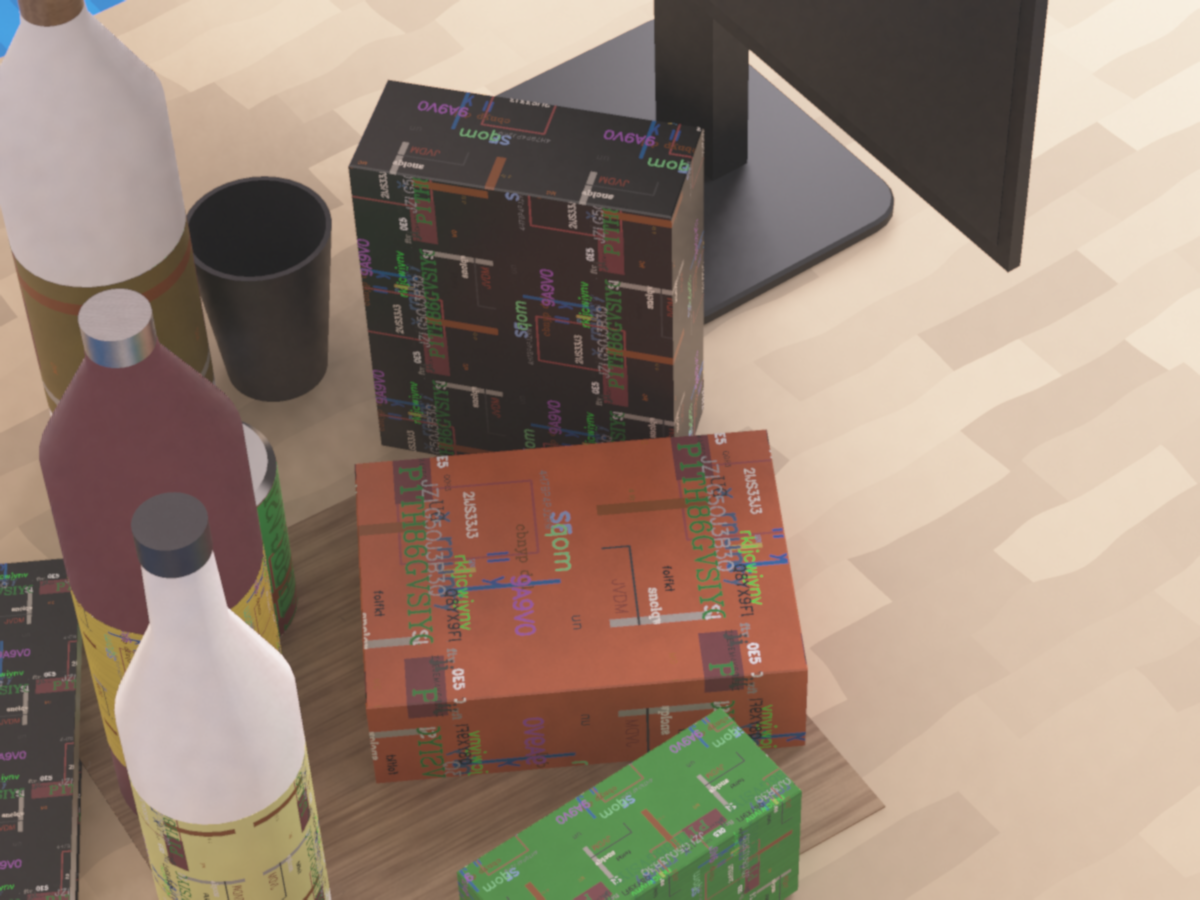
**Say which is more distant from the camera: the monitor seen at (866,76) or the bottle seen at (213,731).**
The monitor.

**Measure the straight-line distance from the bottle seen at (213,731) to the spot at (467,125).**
Approximately 0.38 meters.

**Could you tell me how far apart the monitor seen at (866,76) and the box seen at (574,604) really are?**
Approximately 0.30 meters.

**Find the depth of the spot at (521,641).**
Approximately 1.45 meters.

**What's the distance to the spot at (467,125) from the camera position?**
Approximately 1.49 meters.

